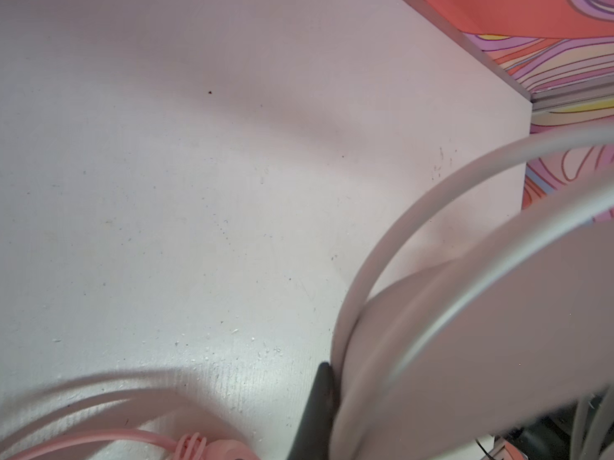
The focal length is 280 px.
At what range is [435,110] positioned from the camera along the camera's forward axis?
1.228 feet

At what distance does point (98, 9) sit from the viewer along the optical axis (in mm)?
196

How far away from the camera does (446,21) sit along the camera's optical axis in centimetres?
39.4

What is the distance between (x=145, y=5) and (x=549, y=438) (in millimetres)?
489

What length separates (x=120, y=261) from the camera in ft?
0.71

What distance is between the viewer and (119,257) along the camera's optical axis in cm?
21.7

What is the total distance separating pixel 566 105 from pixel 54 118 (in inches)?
31.72

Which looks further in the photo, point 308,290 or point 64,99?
point 308,290

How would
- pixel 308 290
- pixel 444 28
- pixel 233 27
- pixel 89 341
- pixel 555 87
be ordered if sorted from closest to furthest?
pixel 89 341, pixel 233 27, pixel 308 290, pixel 444 28, pixel 555 87

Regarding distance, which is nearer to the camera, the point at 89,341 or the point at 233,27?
the point at 89,341

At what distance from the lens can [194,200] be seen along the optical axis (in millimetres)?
237

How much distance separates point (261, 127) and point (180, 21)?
8.9 centimetres

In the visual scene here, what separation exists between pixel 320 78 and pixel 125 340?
27.1 cm

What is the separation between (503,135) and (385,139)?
315 millimetres

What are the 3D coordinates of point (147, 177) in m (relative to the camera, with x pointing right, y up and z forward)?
(-0.116, 0.036, 0.219)

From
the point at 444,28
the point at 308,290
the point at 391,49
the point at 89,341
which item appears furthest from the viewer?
the point at 444,28

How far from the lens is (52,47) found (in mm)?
188

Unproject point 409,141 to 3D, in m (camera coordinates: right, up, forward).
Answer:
(0.138, 0.111, 0.354)

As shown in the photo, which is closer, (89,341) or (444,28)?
(89,341)

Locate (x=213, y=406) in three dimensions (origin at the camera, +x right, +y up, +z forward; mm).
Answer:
(-81, -146, 263)

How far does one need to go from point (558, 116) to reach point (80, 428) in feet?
2.81

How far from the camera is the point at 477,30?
0.41m

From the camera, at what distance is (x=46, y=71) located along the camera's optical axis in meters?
0.19
